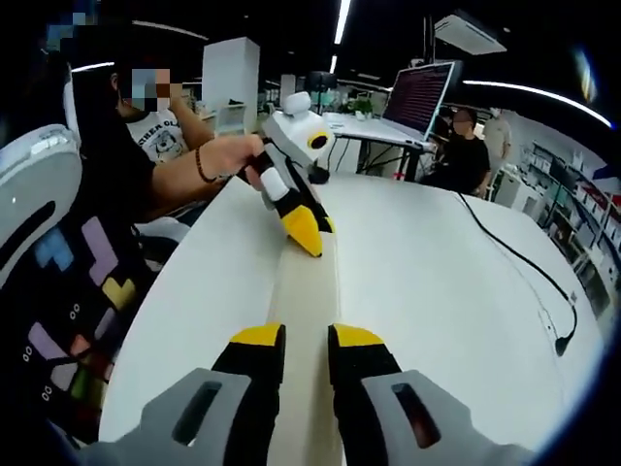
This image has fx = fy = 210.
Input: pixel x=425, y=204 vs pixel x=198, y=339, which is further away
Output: pixel x=425, y=204
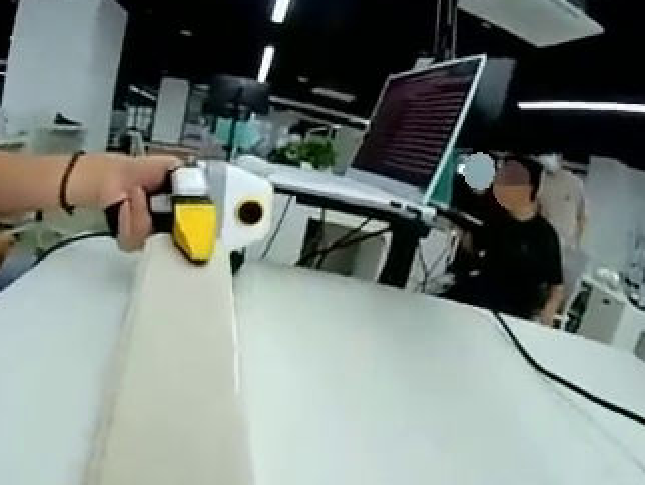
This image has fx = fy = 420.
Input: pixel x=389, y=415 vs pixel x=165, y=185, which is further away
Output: pixel x=165, y=185
